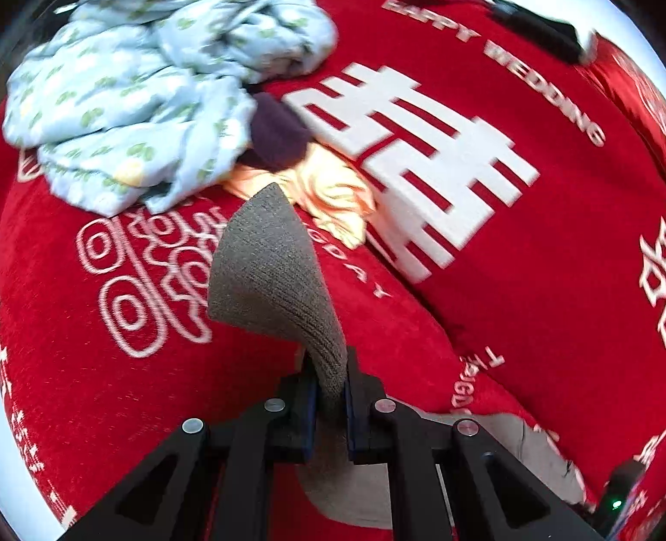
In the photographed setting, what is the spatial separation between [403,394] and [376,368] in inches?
1.74

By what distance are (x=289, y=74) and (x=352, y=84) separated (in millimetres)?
105

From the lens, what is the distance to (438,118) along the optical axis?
0.315 metres

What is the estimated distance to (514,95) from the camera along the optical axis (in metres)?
0.262

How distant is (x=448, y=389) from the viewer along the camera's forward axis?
31.2 centimetres

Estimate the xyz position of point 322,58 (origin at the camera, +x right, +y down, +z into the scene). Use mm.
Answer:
(-16, -366, 351)

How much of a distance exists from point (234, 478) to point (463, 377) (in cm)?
39.2

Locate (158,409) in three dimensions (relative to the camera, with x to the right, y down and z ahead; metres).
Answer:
(-0.120, 0.093, 0.134)

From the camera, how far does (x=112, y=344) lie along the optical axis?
14.2 cm

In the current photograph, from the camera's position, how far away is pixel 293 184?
1.138 feet

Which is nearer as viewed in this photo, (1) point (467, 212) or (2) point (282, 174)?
(1) point (467, 212)

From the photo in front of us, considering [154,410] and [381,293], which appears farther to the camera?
[381,293]

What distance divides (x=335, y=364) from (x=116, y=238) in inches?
9.52

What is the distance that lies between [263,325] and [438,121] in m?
0.366

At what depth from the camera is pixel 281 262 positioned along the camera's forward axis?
3.47 inches

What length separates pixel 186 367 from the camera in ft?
0.540

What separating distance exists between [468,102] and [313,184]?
0.880 ft

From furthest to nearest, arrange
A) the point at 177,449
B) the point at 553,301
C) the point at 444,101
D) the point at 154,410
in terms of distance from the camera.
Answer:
the point at 444,101
the point at 553,301
the point at 154,410
the point at 177,449

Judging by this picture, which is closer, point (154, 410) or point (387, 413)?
point (387, 413)

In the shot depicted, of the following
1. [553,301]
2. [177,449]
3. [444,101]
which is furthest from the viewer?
[444,101]

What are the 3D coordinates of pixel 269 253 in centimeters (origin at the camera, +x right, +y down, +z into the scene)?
(-2.1, -0.6, 8.7)

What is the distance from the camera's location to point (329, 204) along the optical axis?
34.7 centimetres

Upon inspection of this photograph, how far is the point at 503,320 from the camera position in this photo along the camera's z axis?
0.301m
